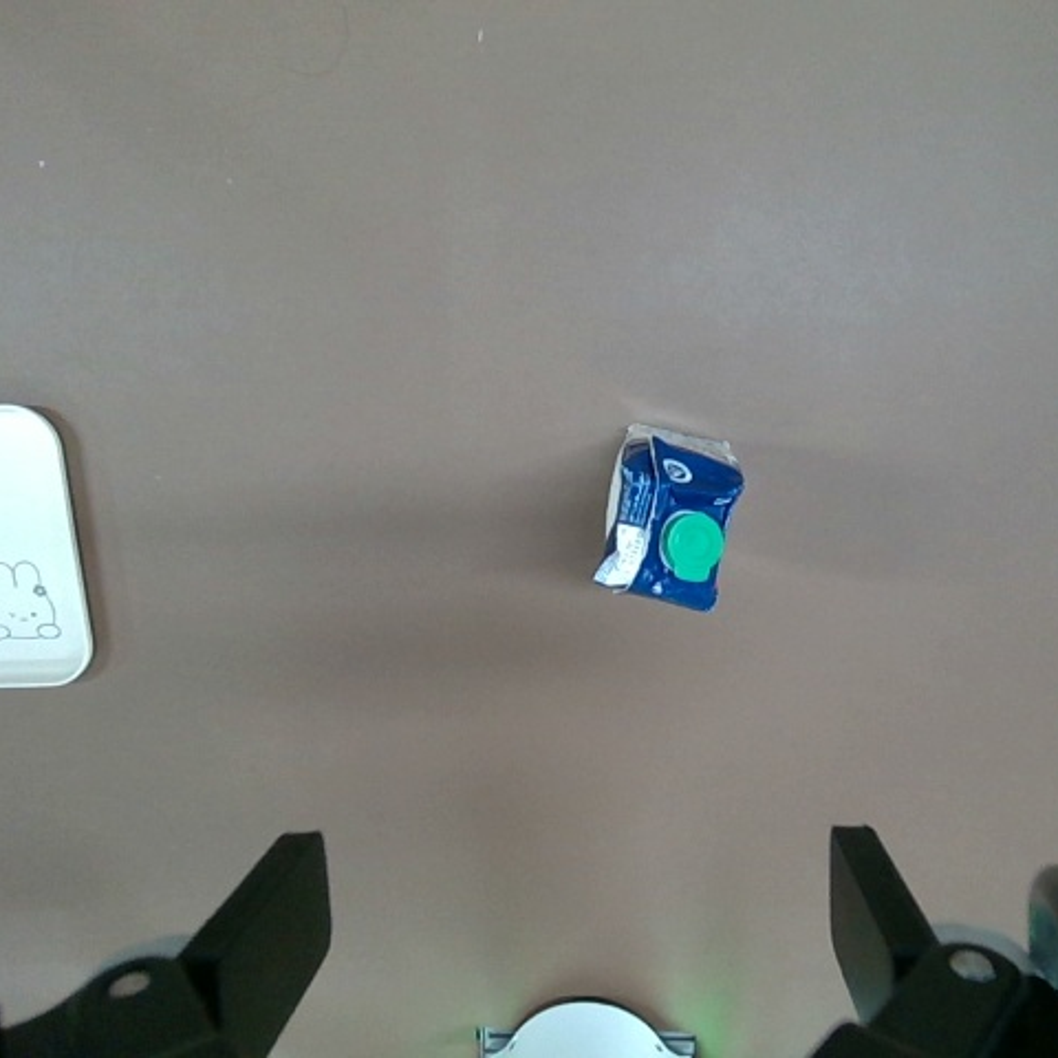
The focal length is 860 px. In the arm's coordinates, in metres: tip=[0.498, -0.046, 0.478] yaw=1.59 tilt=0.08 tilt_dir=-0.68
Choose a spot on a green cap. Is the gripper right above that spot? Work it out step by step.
Green cap: at (691, 541)
Where the gripper would land: (637, 550)
Error right in the picture ~ 0.028 m
Error up in the picture ~ 0.004 m
Picture right, in the arm's axes = (cos(yaw), sin(yaw)) = (cos(1.59), sin(1.59)) = (-0.019, 1.000)
Picture up, in the arm's axes = (-sin(yaw), cos(yaw)) = (-1.000, -0.019)
Move = error right * picture right + error up * picture up = 0.028 * (-0.019, 1.000) + 0.004 * (-1.000, -0.019) = (-0.005, 0.028) m
Goal = tip + move = (0.498, -0.046) + (-0.005, 0.028) = (0.493, -0.018) m
Distance to move = sqrt((-0.005)**2 + 0.028**2) = 0.028 m
Lined up (within 0.02 m)? 0.028 >= 0.02, so no
